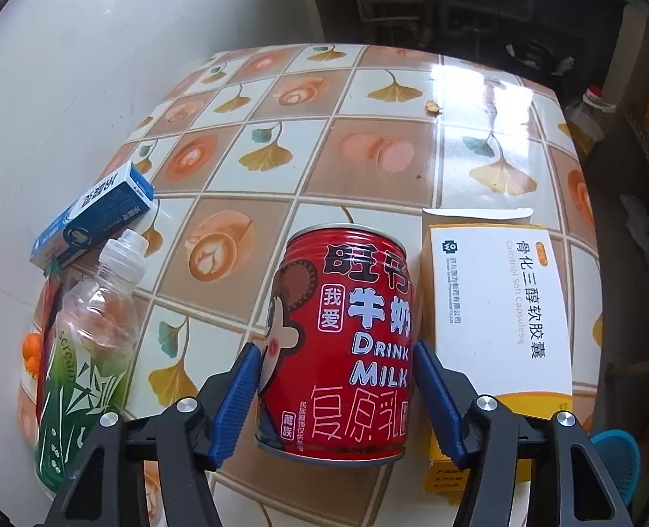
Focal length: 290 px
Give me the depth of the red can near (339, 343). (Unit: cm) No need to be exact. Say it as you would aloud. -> ten centimetres
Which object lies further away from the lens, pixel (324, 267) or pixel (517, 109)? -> pixel (517, 109)
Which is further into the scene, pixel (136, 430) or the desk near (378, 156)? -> the desk near (378, 156)
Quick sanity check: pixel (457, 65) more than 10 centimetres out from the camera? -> yep
